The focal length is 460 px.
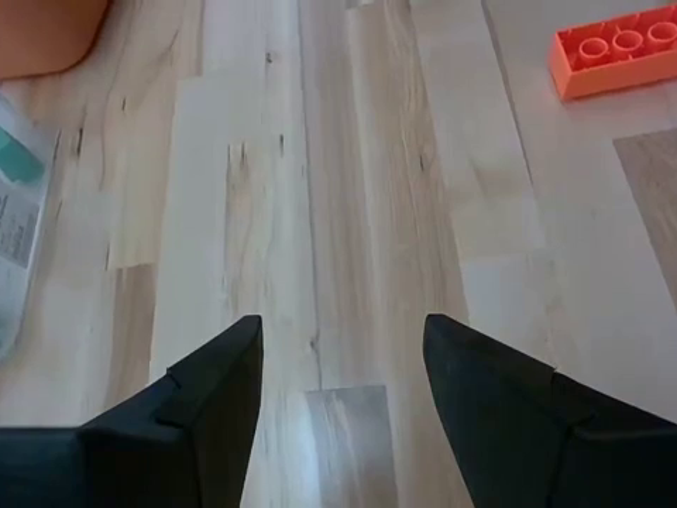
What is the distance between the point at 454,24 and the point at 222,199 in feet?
0.628

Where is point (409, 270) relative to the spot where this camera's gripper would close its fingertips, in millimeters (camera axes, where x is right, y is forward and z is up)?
(36, 137, 12)

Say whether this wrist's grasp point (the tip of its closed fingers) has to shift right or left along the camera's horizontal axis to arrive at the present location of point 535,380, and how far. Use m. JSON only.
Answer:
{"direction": "right", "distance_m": 0.030}

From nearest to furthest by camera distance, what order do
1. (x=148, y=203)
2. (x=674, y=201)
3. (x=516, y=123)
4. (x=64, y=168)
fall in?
(x=674, y=201) < (x=516, y=123) < (x=148, y=203) < (x=64, y=168)

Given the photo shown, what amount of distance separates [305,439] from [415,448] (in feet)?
0.172

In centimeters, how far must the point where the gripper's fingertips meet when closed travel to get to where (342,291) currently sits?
13.9

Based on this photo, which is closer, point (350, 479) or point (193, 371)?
point (193, 371)

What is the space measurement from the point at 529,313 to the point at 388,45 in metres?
0.198

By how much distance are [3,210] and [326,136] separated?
0.707ft

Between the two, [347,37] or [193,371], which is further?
[347,37]

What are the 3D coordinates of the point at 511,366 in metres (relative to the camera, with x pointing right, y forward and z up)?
(0.029, 0.079, -0.019)

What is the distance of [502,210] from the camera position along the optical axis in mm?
250

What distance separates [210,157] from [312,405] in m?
0.177

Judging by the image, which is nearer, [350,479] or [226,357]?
[226,357]

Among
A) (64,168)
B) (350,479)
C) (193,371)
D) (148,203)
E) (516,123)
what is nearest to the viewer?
(193,371)

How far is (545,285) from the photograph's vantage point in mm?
230

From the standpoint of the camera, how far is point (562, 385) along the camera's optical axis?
0.236 feet

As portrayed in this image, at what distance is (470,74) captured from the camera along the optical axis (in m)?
0.289

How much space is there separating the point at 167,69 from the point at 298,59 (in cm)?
10.8

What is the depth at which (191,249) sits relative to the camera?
279 millimetres

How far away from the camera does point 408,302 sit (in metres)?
0.240

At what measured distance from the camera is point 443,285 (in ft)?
0.786

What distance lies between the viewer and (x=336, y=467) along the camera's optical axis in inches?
8.45

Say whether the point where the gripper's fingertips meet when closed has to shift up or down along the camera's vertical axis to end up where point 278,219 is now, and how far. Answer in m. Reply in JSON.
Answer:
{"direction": "up", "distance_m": 0.041}

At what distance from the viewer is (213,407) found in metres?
0.065

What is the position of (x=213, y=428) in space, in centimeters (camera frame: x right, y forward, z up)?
(-1.8, 6.5, -2.5)

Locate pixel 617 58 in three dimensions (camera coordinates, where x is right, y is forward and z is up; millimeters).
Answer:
(147, 254, 104)
